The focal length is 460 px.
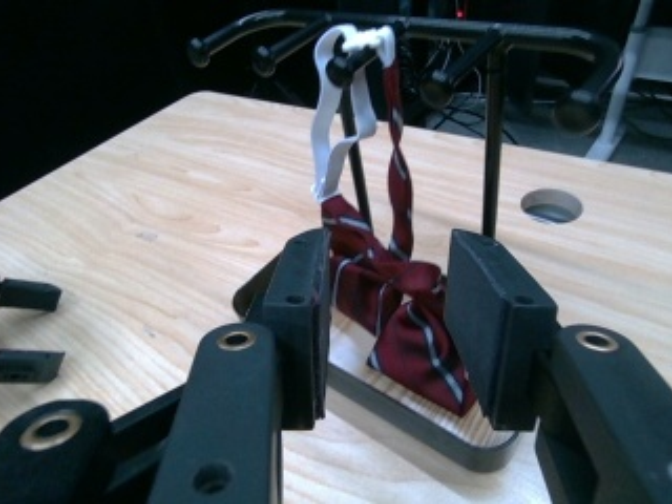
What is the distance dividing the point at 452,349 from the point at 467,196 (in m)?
0.198

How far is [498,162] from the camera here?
0.221 meters

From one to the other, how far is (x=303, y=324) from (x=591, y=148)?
65.38 inches

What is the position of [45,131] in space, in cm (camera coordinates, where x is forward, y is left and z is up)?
(110.4, 69.2, 28.8)

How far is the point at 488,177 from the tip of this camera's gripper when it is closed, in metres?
0.139

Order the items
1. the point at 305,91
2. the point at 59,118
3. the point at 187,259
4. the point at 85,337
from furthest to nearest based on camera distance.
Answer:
the point at 305,91, the point at 59,118, the point at 187,259, the point at 85,337

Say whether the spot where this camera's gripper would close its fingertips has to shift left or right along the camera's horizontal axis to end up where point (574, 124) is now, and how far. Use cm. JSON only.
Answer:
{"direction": "right", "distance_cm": 5.8}

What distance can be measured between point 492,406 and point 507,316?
0.018 metres

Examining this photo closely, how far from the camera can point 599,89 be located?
0.430 feet

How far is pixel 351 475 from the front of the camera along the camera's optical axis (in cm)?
24.6

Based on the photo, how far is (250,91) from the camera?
1569mm

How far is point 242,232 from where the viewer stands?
0.422 metres

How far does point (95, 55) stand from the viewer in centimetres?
115.8

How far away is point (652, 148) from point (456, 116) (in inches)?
26.69

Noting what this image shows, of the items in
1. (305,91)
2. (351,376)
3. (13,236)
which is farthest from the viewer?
(305,91)

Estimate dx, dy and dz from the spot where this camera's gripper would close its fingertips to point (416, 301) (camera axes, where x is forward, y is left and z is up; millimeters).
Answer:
(137, -32, -21)

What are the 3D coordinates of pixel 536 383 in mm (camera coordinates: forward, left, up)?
(75, -33, -22)

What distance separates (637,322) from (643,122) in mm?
1652

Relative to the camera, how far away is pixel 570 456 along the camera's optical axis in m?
0.066

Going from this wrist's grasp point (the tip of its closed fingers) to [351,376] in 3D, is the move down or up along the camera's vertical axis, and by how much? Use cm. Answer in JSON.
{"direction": "down", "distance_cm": 6.4}

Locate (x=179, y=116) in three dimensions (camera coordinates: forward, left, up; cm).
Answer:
(63.7, 21.6, 18.7)

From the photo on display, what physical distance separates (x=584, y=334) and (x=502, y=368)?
15 millimetres

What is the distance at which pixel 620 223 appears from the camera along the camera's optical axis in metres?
0.353

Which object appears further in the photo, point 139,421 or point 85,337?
point 85,337

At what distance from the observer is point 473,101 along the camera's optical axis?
1.835m

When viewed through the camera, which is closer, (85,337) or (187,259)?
(85,337)

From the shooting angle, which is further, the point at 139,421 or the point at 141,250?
the point at 141,250
